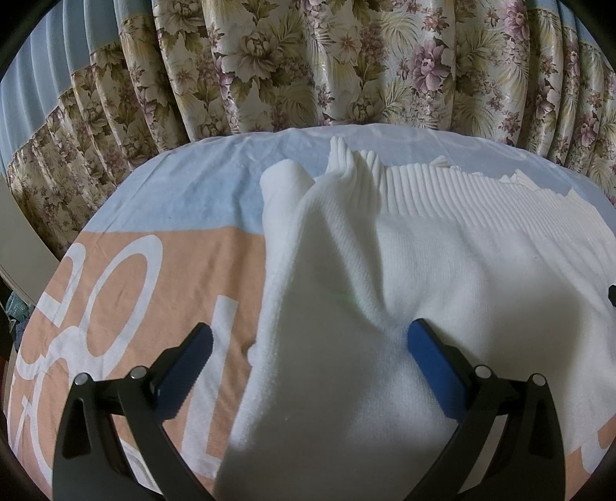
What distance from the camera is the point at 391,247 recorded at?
0.412 feet

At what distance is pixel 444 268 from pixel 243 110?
1.673 feet

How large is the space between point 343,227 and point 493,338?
99 millimetres

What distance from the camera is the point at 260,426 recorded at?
0.068 metres

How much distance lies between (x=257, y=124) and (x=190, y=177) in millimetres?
298

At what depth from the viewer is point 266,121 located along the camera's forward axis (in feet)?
1.622

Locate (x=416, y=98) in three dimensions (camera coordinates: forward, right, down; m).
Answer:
(0.387, 0.232, -0.331)

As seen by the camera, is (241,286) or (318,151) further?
(318,151)

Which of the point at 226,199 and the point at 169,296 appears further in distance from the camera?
the point at 226,199

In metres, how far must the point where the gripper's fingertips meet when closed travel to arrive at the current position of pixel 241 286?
0.050

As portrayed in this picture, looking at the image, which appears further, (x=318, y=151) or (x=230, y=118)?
(x=230, y=118)

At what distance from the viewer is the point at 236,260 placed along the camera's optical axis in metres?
0.166

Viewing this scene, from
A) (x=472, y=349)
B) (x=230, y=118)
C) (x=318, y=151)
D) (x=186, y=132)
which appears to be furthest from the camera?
(x=186, y=132)

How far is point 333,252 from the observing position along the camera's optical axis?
0.368 feet

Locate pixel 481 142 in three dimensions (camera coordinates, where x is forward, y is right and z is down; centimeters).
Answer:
(27.2, 27.6, -17.8)

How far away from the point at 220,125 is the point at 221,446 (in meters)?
0.677

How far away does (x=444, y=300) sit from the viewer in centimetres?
10.7

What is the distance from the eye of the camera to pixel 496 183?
0.582 ft

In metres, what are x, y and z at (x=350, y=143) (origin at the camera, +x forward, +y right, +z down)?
(0.275, 0.054, -0.139)

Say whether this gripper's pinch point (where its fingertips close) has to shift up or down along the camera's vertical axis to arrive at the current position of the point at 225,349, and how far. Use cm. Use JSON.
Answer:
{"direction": "down", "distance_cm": 2.0}

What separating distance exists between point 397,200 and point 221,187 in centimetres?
17.9

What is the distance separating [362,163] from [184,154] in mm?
291

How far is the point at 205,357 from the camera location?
0.093m

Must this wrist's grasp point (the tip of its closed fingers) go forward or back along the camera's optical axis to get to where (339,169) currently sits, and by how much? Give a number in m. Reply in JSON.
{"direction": "forward", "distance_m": 0.039}

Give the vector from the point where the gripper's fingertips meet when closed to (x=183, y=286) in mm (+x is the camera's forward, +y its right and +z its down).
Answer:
(25, -91, -11)

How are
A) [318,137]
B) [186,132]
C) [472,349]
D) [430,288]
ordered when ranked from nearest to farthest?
1. [472,349]
2. [430,288]
3. [318,137]
4. [186,132]

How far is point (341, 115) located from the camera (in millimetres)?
478
